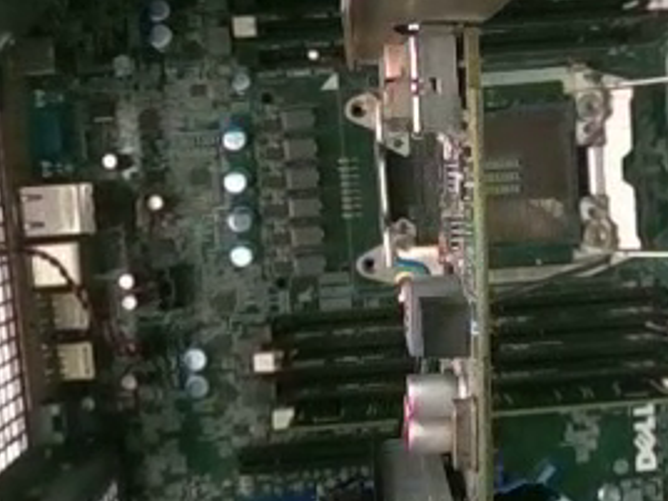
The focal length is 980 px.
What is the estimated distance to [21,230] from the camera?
331mm

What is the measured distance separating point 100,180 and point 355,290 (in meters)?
0.099

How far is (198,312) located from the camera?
1.182ft

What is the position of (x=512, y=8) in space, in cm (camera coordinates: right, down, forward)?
(6.4, -8.6, 34.5)

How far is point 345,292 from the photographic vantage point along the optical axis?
358mm

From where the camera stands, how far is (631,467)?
1.185 feet

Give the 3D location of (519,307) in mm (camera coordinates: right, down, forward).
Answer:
(67, 21, 354)

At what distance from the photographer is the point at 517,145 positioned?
0.349 metres

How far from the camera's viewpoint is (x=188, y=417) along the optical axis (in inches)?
14.35

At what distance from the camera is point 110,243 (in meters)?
0.357

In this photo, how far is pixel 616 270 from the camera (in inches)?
13.91

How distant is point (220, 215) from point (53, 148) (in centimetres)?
6.3

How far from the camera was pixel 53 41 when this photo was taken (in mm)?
332

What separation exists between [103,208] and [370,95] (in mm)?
100

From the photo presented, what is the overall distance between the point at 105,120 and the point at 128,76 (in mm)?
18

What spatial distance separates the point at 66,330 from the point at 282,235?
82 mm

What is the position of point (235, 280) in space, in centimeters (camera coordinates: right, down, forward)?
(-3.5, 1.1, 35.9)

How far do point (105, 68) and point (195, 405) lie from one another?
126mm
